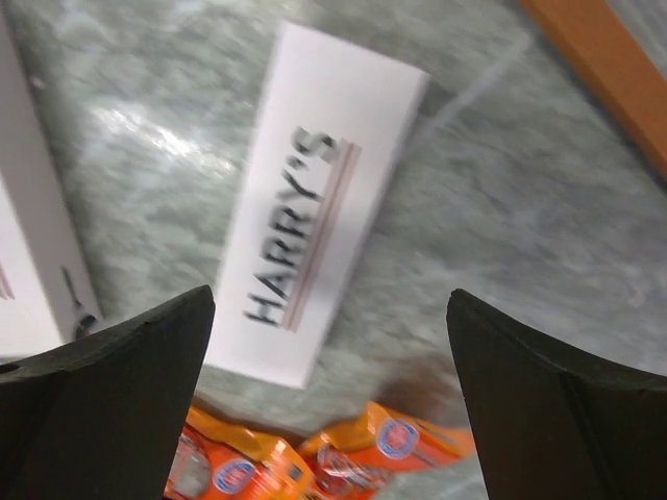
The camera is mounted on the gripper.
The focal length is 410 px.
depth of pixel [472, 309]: 12.1 centimetres
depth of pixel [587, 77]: 16.4 centimetres
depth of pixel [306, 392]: 26.3 centimetres
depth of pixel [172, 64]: 18.4 centimetres
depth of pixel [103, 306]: 23.9 centimetres
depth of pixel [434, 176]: 20.3 centimetres
